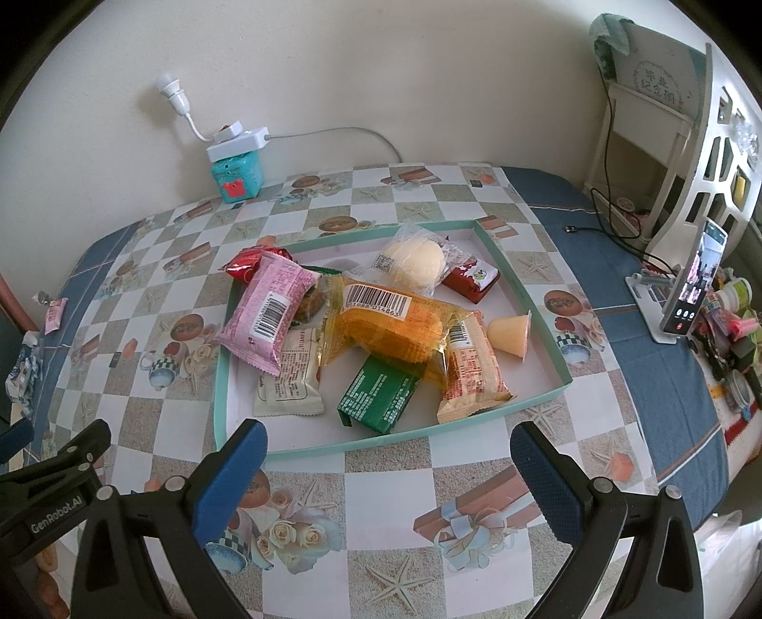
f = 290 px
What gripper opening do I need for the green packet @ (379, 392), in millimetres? Maybe 43 mm.
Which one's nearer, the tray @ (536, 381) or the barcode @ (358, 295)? The barcode, I think.
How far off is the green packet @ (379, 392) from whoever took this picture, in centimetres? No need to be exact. About 21 cm.
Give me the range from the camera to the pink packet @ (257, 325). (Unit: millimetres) The camera is 214 mm from the pink packet @ (257, 325).
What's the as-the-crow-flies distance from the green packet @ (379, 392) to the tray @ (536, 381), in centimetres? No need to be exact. About 14 cm.
